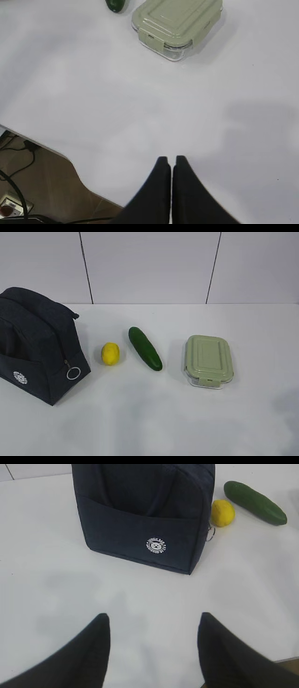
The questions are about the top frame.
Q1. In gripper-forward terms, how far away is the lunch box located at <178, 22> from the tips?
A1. 0.305 m.

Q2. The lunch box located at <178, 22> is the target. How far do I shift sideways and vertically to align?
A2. 0.016 m to the right and 0.042 m up.

